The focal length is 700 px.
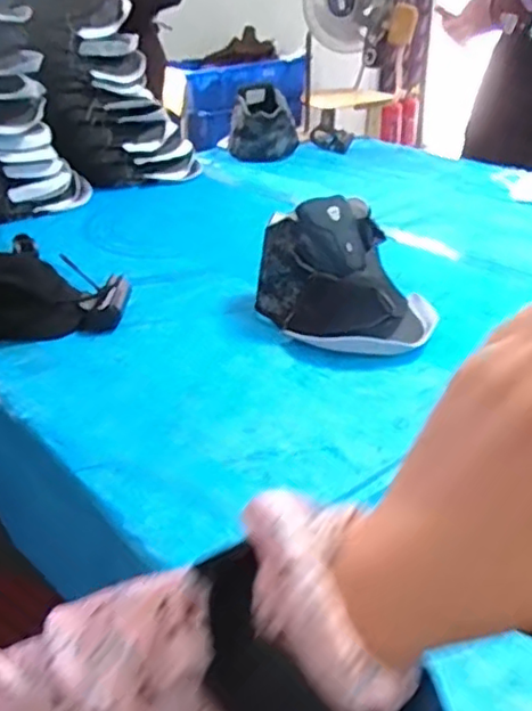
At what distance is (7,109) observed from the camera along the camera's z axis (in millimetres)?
1544

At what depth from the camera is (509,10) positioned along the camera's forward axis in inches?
62.34

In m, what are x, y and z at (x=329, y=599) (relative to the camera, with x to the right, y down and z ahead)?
(0.018, 0.071, 0.202)

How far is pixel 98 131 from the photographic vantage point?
1.601 metres

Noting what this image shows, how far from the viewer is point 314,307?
0.922 m

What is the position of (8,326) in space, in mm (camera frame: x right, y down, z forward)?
(-374, -42, 1013)

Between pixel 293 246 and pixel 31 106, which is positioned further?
pixel 31 106

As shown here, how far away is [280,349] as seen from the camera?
896 mm

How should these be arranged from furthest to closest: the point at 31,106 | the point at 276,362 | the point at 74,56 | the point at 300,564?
the point at 74,56 → the point at 31,106 → the point at 276,362 → the point at 300,564

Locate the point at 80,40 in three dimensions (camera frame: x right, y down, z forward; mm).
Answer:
(-409, -692, 1563)

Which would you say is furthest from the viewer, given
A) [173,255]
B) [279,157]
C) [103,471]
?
[279,157]

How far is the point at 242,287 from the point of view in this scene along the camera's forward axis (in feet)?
3.608

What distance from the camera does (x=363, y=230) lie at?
0.933 meters

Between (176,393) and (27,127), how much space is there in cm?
91.6

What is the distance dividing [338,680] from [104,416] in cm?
63.9

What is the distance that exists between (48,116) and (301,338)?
3.093 ft

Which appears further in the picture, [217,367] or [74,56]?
[74,56]

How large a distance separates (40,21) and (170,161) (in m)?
0.384

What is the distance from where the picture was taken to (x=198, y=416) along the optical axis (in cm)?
78.1

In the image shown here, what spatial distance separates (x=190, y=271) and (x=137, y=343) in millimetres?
266

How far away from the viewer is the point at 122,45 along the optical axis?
5.288 ft

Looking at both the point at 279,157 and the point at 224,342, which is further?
the point at 279,157

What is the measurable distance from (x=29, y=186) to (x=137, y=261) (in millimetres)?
428
